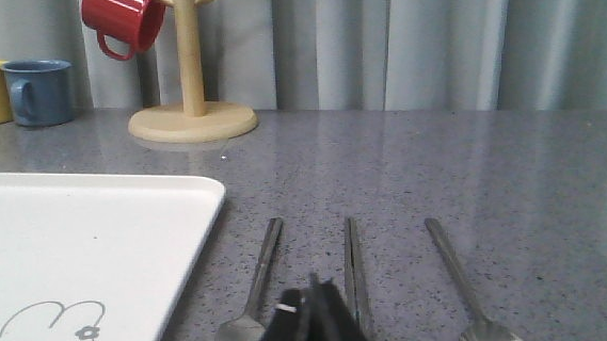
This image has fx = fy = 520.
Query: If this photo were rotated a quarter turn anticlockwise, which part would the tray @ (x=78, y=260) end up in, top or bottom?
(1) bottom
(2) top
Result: 1
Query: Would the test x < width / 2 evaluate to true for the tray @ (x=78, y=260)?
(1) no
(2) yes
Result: 2
